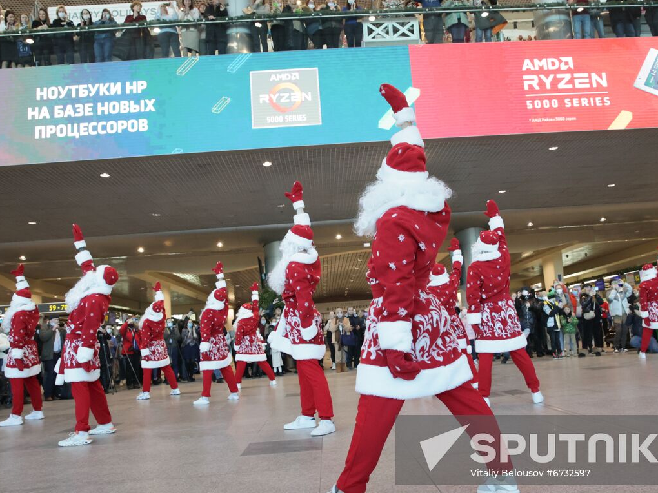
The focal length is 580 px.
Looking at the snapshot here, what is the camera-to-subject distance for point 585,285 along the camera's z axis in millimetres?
20325

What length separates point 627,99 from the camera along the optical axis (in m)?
10.9

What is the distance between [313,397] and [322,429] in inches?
26.5

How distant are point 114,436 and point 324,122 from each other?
22.4ft

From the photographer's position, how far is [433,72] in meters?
10.9

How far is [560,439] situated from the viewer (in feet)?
12.2

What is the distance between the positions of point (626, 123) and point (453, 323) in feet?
31.9

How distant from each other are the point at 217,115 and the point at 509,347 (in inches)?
291

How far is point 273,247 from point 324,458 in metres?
15.4

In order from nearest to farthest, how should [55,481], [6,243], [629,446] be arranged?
1. [629,446]
2. [55,481]
3. [6,243]

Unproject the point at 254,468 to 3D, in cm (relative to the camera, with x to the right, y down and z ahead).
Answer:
(-48, 145, 383)

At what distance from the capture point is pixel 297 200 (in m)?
5.72

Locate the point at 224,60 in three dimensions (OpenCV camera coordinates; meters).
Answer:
(-1.96, -3.51, 11.06)

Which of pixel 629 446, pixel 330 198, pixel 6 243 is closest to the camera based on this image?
pixel 629 446

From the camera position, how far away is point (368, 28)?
11.2m

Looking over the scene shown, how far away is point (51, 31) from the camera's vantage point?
11316 mm

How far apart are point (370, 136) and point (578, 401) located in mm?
6681

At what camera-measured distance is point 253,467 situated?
3.85 metres

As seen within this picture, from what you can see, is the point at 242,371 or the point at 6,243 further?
the point at 6,243

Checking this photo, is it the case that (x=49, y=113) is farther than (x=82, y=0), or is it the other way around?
(x=82, y=0)

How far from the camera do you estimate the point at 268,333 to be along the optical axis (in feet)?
51.5

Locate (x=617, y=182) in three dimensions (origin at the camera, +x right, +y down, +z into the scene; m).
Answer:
(7.89, -1.76, 15.38)

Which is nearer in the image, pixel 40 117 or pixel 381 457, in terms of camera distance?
pixel 381 457
